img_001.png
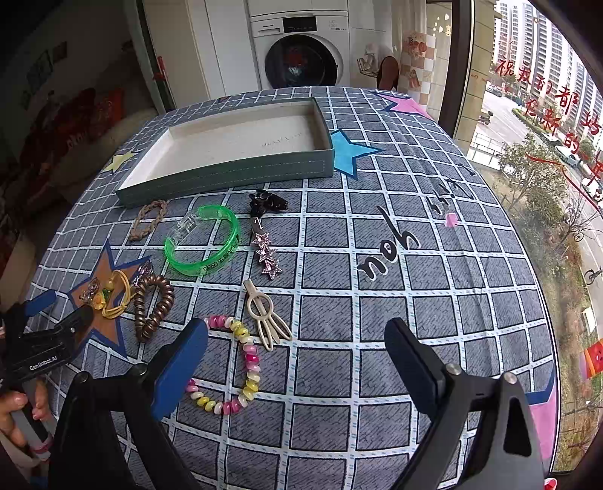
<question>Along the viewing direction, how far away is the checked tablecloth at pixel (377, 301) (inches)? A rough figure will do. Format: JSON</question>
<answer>{"value_in": 6}</answer>
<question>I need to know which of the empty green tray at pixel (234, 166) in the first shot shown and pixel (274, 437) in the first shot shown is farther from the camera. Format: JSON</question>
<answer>{"value": "empty green tray at pixel (234, 166) in the first shot shown"}</answer>
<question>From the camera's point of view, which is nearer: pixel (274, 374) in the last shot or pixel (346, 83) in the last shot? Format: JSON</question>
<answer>{"value": "pixel (274, 374) in the last shot"}</answer>
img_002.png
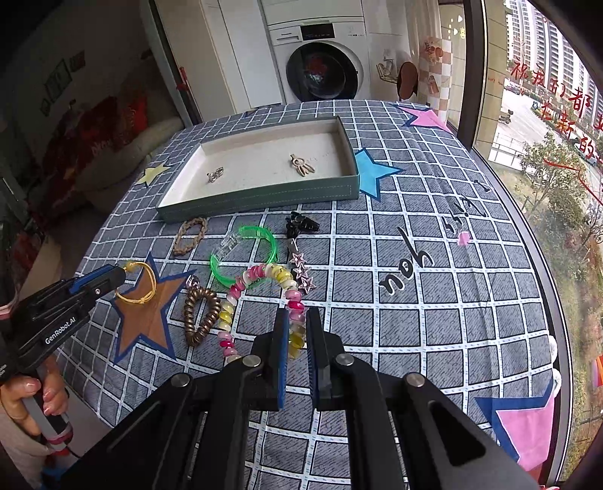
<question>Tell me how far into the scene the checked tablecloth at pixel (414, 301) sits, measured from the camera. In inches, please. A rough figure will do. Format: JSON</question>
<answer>{"value_in": 7}</answer>
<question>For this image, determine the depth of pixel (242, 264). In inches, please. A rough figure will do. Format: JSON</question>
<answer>{"value_in": 10}</answer>
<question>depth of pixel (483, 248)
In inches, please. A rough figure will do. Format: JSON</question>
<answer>{"value_in": 8}</answer>
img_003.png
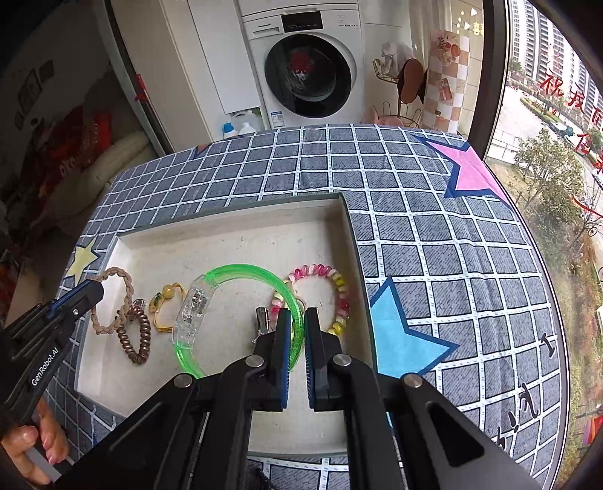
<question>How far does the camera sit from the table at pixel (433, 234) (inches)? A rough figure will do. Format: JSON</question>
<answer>{"value_in": 8}</answer>
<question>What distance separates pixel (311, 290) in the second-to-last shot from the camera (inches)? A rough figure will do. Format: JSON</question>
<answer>{"value_in": 9}</answer>
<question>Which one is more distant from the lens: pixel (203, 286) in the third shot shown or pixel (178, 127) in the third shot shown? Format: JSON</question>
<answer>{"value": "pixel (178, 127) in the third shot shown"}</answer>
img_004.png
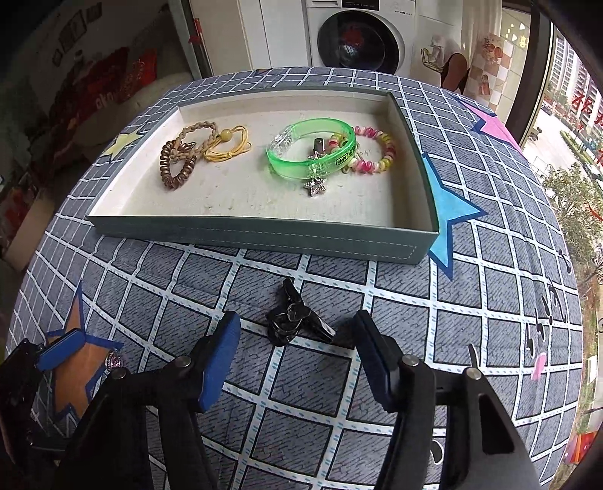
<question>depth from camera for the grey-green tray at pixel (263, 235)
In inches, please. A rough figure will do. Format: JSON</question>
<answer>{"value_in": 5}</answer>
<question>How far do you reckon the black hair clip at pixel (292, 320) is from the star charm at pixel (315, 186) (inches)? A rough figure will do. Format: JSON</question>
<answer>{"value_in": 4}</answer>
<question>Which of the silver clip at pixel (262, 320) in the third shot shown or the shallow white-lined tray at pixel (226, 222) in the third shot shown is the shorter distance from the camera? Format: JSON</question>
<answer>{"value": "silver clip"}</answer>
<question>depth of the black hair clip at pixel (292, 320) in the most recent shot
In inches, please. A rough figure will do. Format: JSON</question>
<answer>{"value_in": 4}</answer>
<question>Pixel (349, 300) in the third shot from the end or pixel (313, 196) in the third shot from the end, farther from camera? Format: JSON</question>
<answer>{"value": "pixel (313, 196) in the third shot from the end"}</answer>
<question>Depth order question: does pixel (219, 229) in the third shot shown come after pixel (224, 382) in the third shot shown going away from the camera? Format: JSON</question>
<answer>{"value": true}</answer>
